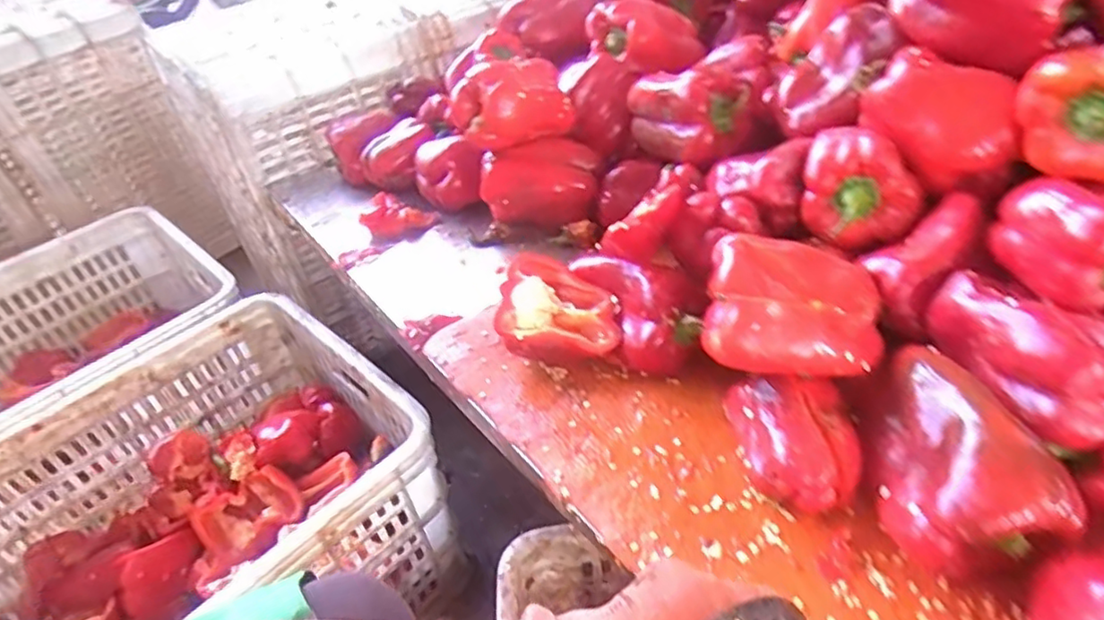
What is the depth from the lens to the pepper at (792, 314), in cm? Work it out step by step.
Edges: (705, 313), (881, 311)
Physical size parallel to the image plane ≈ 10.9 cm
Apparent size = sqrt((881 - 705)^2 + (313 - 311)^2) = 176 px
Focal length ≈ 630 px
Depth = focal length * physical size / apparent size = 630 * 10.9 / 176 = 39.0 cm
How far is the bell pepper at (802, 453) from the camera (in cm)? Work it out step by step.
Edges: (738, 441), (860, 441)
Physical size parallel to the image plane ≈ 7.4 cm
Apparent size = 860 - 738 = 122 px
Depth = focal length * physical size / apparent size = 630 * 7.4 / 122 = 38.2 cm
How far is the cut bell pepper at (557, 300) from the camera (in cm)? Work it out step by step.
Edges: (498, 308), (619, 308)
Physical size parallel to the image plane ≈ 9.3 cm
Apparent size = 619 - 498 = 121 px
Depth = focal length * physical size / apparent size = 630 * 9.3 / 121 = 48.4 cm
